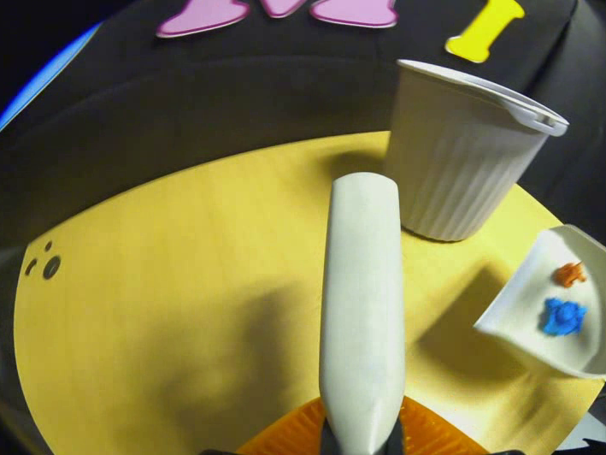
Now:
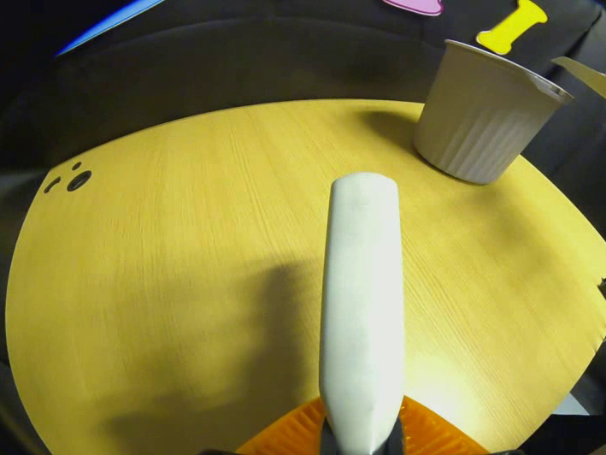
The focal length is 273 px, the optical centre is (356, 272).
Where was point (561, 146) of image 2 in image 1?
[556, 159]
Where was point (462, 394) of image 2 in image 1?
hidden
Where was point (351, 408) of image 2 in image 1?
on the gripper
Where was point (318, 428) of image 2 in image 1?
on the gripper
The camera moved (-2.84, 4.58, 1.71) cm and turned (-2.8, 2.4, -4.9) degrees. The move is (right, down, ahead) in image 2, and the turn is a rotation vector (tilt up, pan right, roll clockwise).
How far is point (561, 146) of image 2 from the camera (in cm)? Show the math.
In image 1: (556, 159)
Lens distortion: too large to triangulate
Estimated depth ≈ 47.4 cm
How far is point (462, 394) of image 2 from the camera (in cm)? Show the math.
In image 1: hidden, so can't triangulate
Estimated depth ≈ 21.4 cm
